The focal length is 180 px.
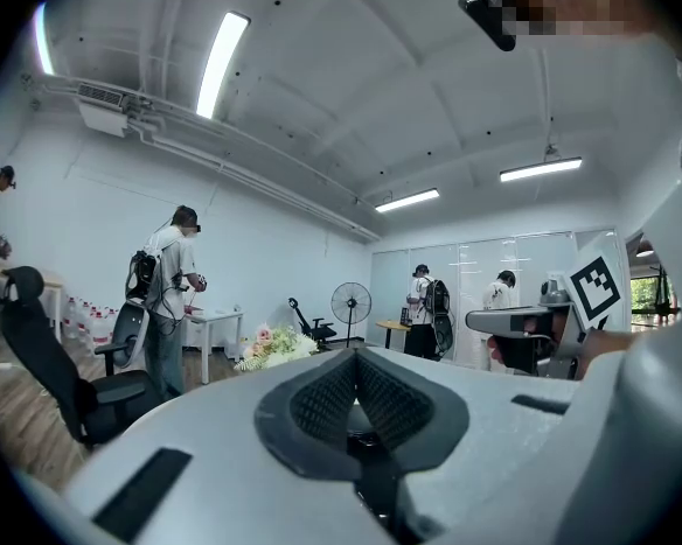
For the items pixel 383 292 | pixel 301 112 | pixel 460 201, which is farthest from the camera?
pixel 383 292

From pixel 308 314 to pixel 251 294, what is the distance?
3.978 ft

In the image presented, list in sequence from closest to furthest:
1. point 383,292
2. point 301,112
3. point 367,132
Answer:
point 301,112
point 367,132
point 383,292

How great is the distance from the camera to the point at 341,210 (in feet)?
13.438

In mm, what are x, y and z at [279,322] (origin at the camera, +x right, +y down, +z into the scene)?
(-1142, 941, 3168)

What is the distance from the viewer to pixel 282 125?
7.784 feet

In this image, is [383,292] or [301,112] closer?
[301,112]

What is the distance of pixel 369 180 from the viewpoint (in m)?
3.651

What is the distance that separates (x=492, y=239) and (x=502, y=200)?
2.859ft

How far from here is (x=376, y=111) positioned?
2006 mm

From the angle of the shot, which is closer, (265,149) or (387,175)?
(265,149)

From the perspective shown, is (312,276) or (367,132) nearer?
(367,132)

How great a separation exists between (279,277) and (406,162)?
3317 millimetres

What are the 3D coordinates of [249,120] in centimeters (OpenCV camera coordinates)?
(-158.2, -250.7, 218.8)

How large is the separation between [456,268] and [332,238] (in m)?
2.782

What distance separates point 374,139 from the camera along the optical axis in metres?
2.552

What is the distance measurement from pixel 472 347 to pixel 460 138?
3690 mm

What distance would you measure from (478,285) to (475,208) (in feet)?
5.211

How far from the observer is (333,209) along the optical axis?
3957 millimetres

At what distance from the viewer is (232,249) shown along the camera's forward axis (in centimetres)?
268.0

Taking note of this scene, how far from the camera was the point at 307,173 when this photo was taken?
10.828 feet

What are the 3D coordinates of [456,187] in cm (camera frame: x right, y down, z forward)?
(249.9, -184.6, 314.0)

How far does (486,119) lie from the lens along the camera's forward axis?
158.1 centimetres
